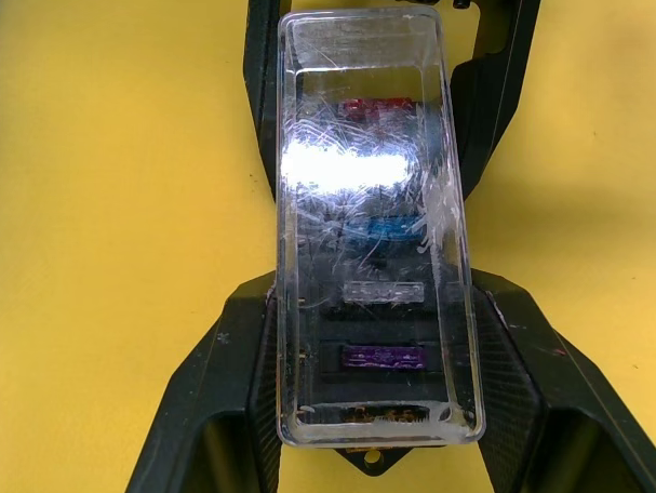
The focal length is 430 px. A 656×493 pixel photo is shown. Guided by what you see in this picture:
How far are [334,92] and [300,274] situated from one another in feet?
0.144

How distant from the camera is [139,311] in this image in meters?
0.123

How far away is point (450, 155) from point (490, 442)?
2.26 inches

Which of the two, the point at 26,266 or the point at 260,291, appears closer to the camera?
the point at 260,291

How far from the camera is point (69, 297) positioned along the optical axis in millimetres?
123

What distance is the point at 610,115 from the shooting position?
0.138 m

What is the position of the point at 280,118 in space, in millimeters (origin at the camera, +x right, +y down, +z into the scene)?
(-11, -29, 95)

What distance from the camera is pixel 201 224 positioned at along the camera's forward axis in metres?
0.129

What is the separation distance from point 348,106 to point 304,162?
0.058ft

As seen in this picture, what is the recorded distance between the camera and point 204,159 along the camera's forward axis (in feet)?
0.433

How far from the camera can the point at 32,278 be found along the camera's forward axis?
0.408ft

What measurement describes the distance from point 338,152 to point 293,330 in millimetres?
39

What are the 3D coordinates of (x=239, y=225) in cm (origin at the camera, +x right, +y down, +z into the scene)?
(-2.7, -0.6, 12.9)

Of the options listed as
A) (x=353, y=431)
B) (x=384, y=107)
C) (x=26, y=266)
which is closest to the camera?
(x=353, y=431)

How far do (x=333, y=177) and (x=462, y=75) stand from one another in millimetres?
52

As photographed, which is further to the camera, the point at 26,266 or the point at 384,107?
the point at 26,266

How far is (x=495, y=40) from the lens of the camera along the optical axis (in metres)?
0.108

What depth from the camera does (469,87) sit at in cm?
10.9

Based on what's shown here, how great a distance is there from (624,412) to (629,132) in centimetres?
11.7

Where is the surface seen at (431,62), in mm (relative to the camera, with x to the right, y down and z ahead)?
(24, -43, 97)

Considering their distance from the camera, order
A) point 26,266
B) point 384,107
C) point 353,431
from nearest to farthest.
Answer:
point 353,431 → point 384,107 → point 26,266

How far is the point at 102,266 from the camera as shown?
126 mm

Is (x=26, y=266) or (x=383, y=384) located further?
(x=26, y=266)
